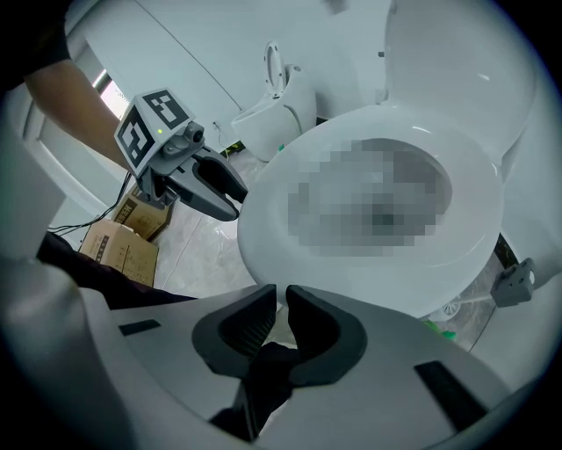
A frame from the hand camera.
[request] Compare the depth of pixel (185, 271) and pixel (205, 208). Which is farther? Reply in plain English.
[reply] My answer is pixel (185, 271).
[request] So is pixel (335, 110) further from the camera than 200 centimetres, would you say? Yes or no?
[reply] No.
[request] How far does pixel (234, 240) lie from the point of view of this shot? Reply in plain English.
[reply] 77.9 centimetres from the camera.
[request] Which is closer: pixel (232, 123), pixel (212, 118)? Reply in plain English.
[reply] Pixel (232, 123) is closer to the camera.
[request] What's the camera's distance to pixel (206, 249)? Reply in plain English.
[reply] It's roughly 82.9 centimetres from the lens.
